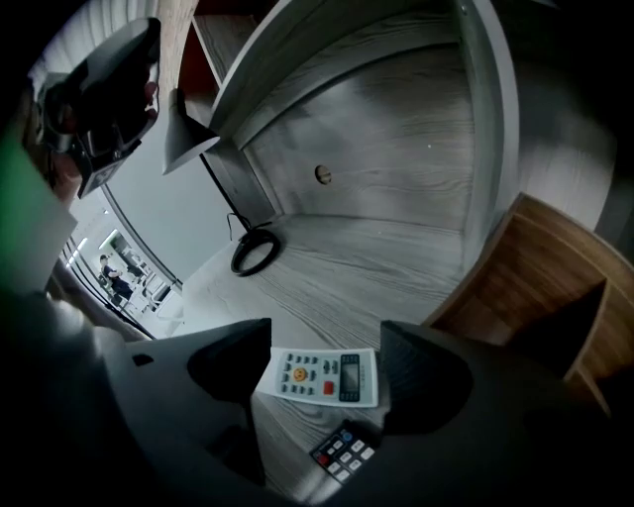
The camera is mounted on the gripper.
For this photo, is the grey wood desk @ (x=386, y=249) or the point at (x=322, y=218) closer to the camera?
=> the grey wood desk @ (x=386, y=249)
which one closer to camera, the point at (x=379, y=164) or the point at (x=192, y=255)?
=> the point at (x=379, y=164)
Find the depth of the point at (x=259, y=133).
=> 34 centimetres
What's the distance from my viewpoint to the point at (x=376, y=238)?
=> 28 centimetres
Along the viewing direction, how far away is the point at (x=345, y=198)?
=> 35 centimetres
Please report the distance between the lens and the point at (x=438, y=290).
=> 16 centimetres
